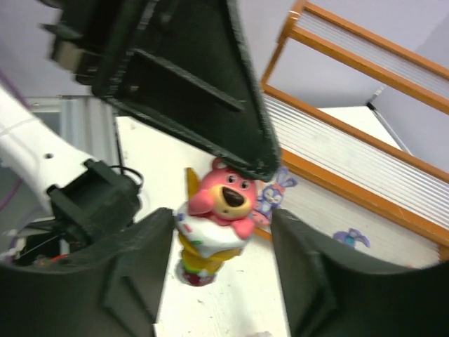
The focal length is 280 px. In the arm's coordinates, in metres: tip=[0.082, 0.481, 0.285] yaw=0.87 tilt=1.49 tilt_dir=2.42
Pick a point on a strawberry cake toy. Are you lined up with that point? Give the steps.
Strawberry cake toy: at (215, 226)
Spot straight below the gripper: (217, 202)
Error right in the picture ~ -0.004 m
Error up in the picture ~ -0.019 m
Picture right, in the arm's axes = (cos(yaw), sin(yaw)) = (cos(0.87), sin(0.87)) = (0.645, 0.764)
Picture up, in the arm's axes = (-sin(yaw), cos(yaw)) = (-0.764, 0.645)
Move = error right * picture right + error up * picture up = -0.004 * (0.645, 0.764) + (-0.019) * (-0.764, 0.645) = (0.012, -0.015) m
Goal = tip + move = (0.082, 0.481) + (0.012, -0.015) = (0.094, 0.466) m
Distance to move = sqrt(0.012**2 + (-0.015)**2) = 0.019 m
Lined up (within 0.02 m)? 0.019 < 0.02, so yes
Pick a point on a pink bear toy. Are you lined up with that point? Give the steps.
Pink bear toy: at (225, 198)
Spot straight below the gripper: (217, 202)
Error right in the picture ~ -0.002 m
Error up in the picture ~ -0.010 m
Picture right, in the arm's axes = (cos(yaw), sin(yaw)) = (cos(0.87), sin(0.87)) = (0.645, 0.764)
Picture up, in the arm's axes = (-sin(yaw), cos(yaw)) = (-0.764, 0.645)
Move = error right * picture right + error up * picture up = -0.002 * (0.645, 0.764) + (-0.010) * (-0.764, 0.645) = (0.006, -0.008) m
Goal = tip + move = (0.082, 0.481) + (0.006, -0.008) = (0.088, 0.473) m
Distance to move = sqrt(0.006**2 + (-0.008)**2) = 0.010 m
Lined up (within 0.02 m)? 0.010 < 0.02, so yes
